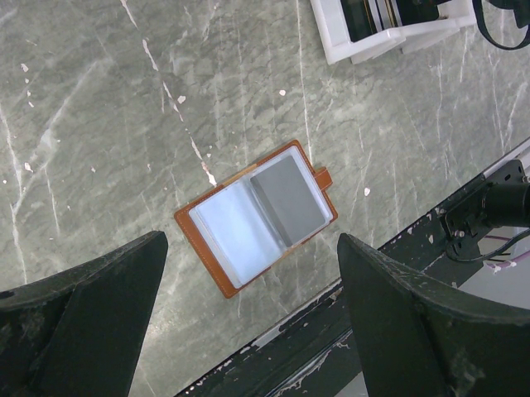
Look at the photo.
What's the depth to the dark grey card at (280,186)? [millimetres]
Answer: 343 millimetres
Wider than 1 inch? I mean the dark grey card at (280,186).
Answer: Yes
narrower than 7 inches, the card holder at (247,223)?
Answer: Yes
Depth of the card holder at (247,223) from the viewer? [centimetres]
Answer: 33.1 centimetres
